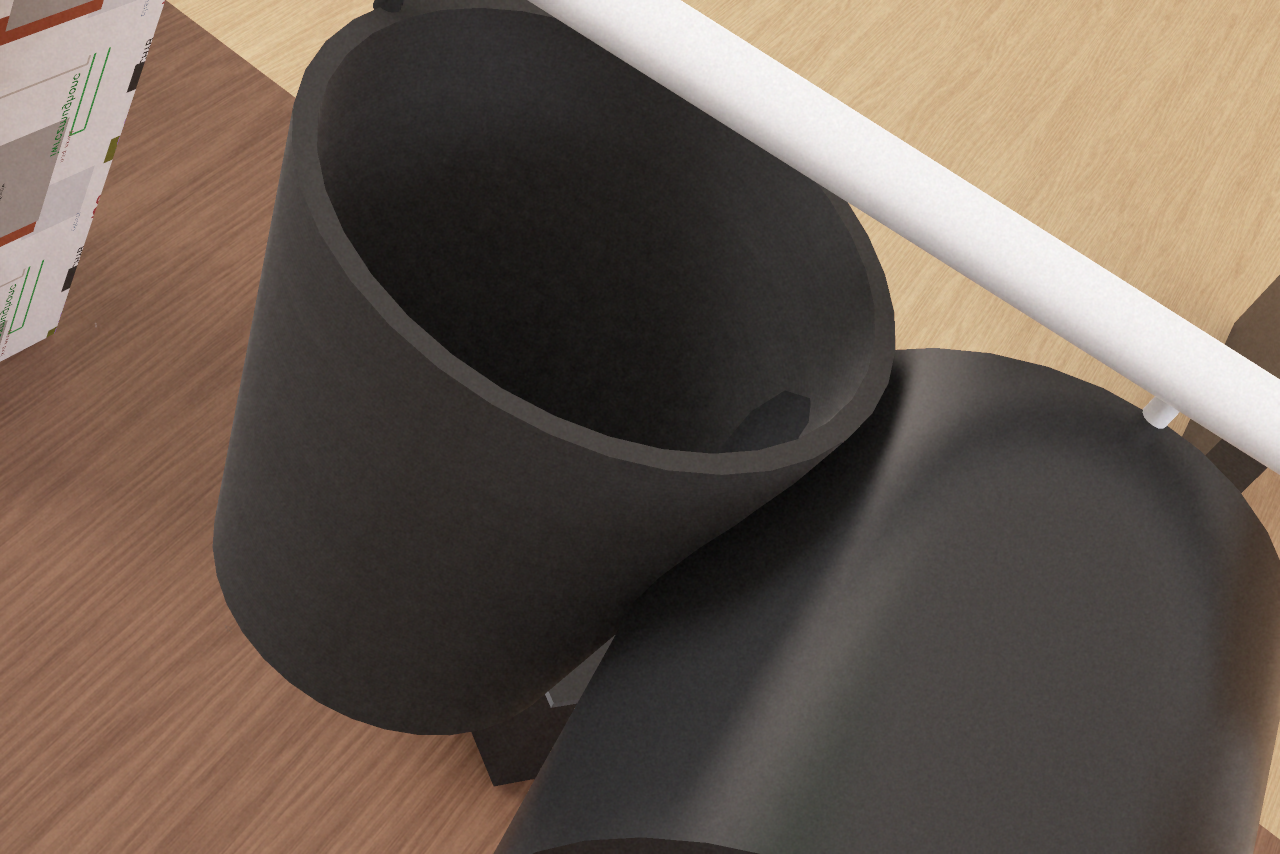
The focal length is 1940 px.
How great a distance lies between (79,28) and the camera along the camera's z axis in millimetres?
452

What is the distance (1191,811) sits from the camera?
21.3cm

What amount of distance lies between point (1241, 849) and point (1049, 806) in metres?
0.039

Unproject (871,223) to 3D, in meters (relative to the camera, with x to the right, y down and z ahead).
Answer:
(0.258, -0.227, 2.162)

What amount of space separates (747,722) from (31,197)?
34.1cm

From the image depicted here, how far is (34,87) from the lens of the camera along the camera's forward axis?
0.454m

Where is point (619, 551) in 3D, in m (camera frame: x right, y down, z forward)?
(-0.002, 0.015, 0.230)

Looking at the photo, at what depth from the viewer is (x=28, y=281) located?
0.520 metres

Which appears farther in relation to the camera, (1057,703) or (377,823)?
(377,823)

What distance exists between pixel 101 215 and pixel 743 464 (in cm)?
42.0

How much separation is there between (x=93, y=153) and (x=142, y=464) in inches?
3.56

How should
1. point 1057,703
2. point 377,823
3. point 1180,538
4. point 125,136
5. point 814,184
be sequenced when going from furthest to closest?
point 125,136
point 377,823
point 814,184
point 1180,538
point 1057,703

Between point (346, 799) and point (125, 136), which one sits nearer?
point (346, 799)

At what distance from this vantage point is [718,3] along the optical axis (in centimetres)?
232.5

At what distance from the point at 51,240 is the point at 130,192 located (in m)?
0.095

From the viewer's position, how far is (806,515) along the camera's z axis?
23.0 centimetres

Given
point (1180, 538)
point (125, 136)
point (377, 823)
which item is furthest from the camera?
point (125, 136)

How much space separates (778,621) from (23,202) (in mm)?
330

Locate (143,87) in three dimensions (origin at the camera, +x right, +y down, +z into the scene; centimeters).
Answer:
(-16.4, -11.2, 64.0)

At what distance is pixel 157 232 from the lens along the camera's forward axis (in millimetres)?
600

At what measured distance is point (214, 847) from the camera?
0.473 metres

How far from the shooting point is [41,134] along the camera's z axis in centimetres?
47.2

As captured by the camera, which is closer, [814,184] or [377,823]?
[814,184]
